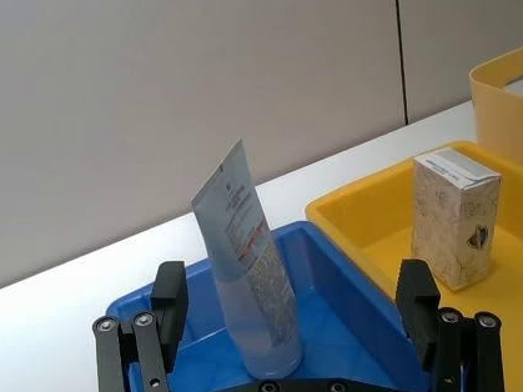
farther from camera (the tube @ (247, 270) vs the surface at (502, 205)):
The surface at (502, 205).
farther from camera (the surface at (325, 145) vs the surface at (68, 270)):
The surface at (325, 145).
farther from camera (the surface at (154, 389) vs the surface at (313, 187)):
The surface at (313, 187).
viewer distance to the surface at (97, 128):
49 cm.
